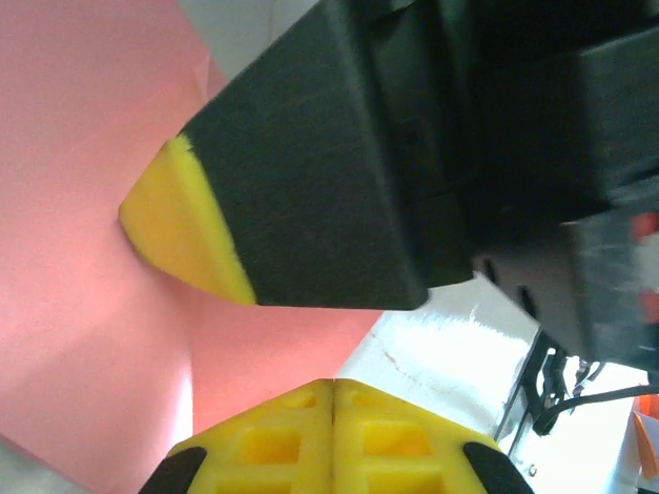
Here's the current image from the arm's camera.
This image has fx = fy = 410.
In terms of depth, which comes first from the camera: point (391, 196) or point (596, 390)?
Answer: Point (391, 196)
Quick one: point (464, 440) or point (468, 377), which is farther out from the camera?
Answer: Point (468, 377)
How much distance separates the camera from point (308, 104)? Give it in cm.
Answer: ~6.9 cm
